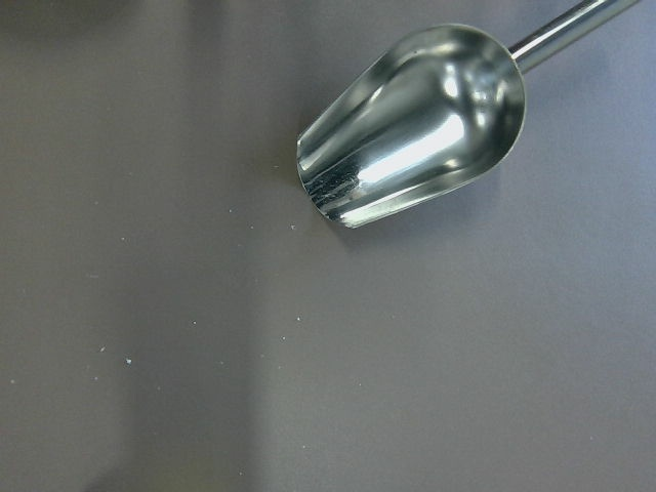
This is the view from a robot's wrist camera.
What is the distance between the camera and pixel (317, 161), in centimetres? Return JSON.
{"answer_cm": 31.2}
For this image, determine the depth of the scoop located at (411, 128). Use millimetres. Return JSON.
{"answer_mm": 303}
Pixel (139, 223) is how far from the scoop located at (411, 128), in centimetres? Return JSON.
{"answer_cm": 19.2}
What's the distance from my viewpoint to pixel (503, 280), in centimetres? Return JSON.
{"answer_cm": 32.7}
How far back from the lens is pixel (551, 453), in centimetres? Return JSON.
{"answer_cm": 32.5}
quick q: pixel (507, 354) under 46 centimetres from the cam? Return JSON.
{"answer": true}
